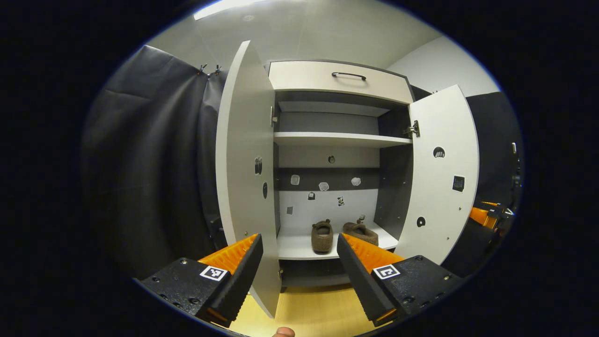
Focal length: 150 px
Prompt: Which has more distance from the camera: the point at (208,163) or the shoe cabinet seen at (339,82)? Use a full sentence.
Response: Comparing how far the shoe cabinet seen at (339,82) and the point at (208,163) are from the camera, the farther is the point at (208,163).

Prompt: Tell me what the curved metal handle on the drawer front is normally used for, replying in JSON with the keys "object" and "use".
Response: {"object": "drawer handle", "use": "pulling the drawer open and pushing it closed"}

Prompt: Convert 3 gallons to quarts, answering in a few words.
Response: 12 quarts

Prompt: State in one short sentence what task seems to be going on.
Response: A two-fingered gripper seems to be putting shoes into a cabinet or taking them out.

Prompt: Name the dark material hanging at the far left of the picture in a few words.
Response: A black curtain or sheet

